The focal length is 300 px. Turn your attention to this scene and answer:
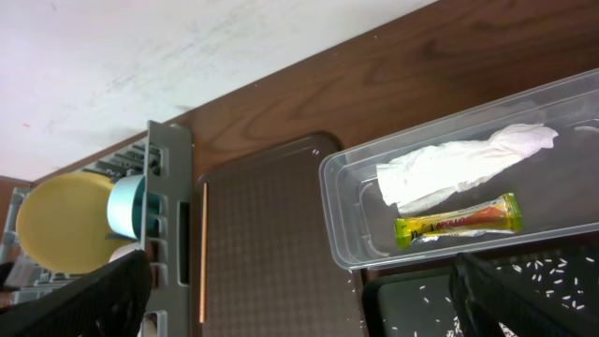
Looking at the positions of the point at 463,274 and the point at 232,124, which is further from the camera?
the point at 232,124

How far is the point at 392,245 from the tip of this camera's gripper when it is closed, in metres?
0.329

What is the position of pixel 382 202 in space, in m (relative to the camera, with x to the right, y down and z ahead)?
(0.116, 0.048, 0.414)

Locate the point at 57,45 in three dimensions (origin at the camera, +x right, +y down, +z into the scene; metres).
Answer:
(-0.372, -0.190, 0.467)

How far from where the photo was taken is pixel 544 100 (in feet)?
1.098

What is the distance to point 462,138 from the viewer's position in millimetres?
364

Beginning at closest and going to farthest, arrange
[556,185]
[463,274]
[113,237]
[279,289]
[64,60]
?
[463,274], [556,185], [279,289], [64,60], [113,237]

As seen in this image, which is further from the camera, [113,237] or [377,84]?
[113,237]

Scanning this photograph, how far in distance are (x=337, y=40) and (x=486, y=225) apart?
0.369m

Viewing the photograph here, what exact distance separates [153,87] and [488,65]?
1.845 feet

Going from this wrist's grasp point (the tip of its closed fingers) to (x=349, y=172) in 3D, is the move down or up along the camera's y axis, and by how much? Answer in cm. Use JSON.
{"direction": "up", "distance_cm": 2.8}

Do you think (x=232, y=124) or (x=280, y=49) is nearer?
(x=280, y=49)

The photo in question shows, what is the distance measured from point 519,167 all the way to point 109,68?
0.636m

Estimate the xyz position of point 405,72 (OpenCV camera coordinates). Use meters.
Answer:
(0.164, -0.143, 0.457)

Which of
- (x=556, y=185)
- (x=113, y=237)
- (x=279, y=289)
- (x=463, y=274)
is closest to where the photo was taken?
(x=463, y=274)

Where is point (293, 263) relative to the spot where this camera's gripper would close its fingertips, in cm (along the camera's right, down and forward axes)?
(-0.5, 10.9, 35.9)

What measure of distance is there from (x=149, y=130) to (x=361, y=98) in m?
0.380

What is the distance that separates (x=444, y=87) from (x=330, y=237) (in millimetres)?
268

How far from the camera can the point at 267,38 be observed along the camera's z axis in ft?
1.650

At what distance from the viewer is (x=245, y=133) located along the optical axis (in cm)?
57.2

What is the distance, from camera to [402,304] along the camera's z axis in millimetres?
372

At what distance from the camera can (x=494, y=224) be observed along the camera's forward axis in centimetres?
33.2

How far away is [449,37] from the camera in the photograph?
1.446 ft

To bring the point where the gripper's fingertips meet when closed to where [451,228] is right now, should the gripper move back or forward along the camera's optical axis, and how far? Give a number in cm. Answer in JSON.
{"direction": "forward", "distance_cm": 25.6}

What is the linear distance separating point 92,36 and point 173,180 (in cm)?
26.1

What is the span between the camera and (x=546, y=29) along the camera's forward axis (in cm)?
38.5

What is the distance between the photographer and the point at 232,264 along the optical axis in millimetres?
503
